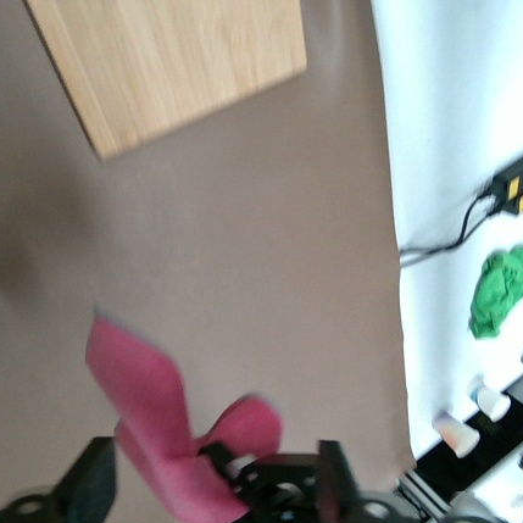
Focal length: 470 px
- How far must I translate sideways so my jaws align with the cloth at 151,422?
1: 1.4 in to the right 2: 1.4 in to the left
- 2
- In the approach direction, what's the distance between the fingertips and the cloth at 151,422?
1: 9.6 in 2: 2.3 in 3: 4.7 in 4: 19.3 in
- 2
